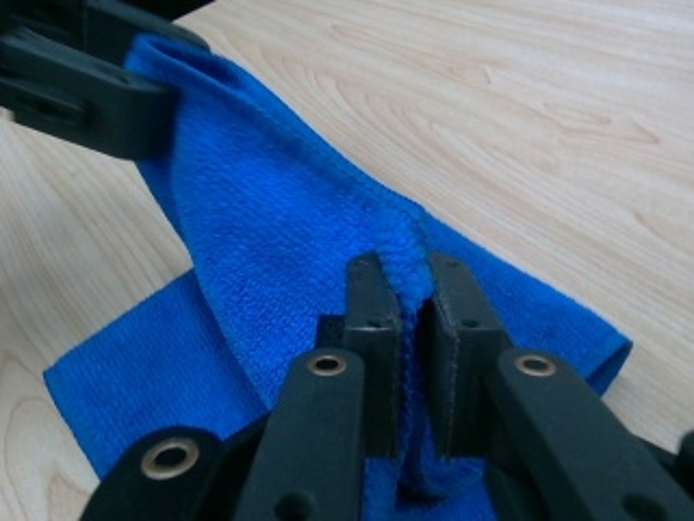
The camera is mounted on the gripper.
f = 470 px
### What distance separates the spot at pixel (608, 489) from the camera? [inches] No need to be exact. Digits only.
2

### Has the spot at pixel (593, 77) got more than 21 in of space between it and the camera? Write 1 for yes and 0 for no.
0

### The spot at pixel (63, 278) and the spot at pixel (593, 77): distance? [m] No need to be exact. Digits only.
0.30

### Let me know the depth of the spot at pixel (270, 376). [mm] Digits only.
122

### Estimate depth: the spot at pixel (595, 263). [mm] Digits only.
181

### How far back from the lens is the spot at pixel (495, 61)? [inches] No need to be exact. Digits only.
11

